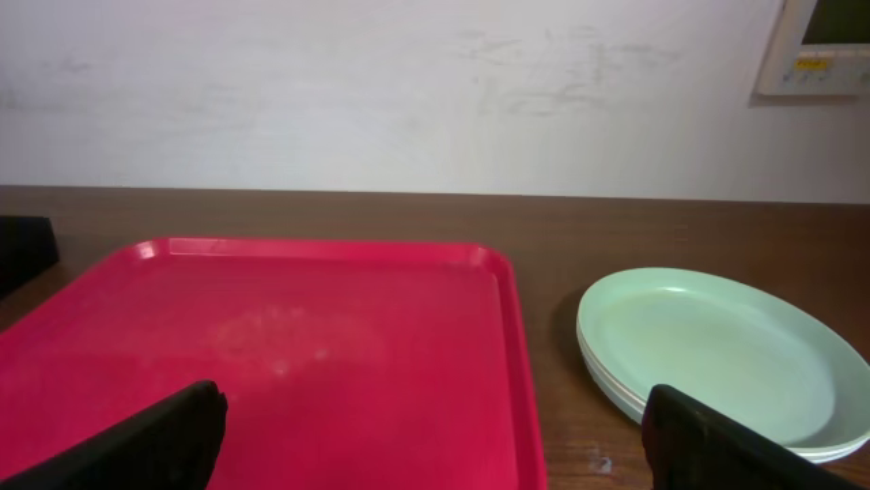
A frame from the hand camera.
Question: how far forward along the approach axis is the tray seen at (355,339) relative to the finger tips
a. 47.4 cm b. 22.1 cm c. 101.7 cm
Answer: b.

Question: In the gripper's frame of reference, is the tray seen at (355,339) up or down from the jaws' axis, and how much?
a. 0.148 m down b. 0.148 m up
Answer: a.

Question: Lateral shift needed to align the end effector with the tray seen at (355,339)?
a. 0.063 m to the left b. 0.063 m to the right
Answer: a.

